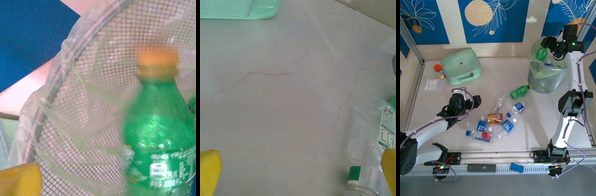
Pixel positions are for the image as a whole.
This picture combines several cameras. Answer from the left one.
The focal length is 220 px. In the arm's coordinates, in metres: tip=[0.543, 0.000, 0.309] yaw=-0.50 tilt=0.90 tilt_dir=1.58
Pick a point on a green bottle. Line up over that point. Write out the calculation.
Green bottle: at (160, 152)
Spot straight below the gripper: (164, 170)
Error right in the image ≈ 0.000 m
Error up in the image ≈ 0.010 m
Image right, in the arm's axes = (cos(yaw), sin(yaw)) = (cos(-0.50), sin(-0.50)) = (0.878, -0.479)
Image up, in the arm's axes = (-sin(yaw), cos(yaw)) = (0.479, 0.878)
Move = error right * image right + error up * image up = 0.000 * (0.878, -0.479) + 0.010 * (0.479, 0.878) = (0.005, 0.009) m
Target = tip + move = (0.543, 0.000) + (0.005, 0.009) = (0.548, 0.009) m
Distance to move = sqrt(0.005^2 + 0.009^2) = 0.010 m
Lined up to begin with (within 0.02 m)? 0.010 < 0.02, so yes
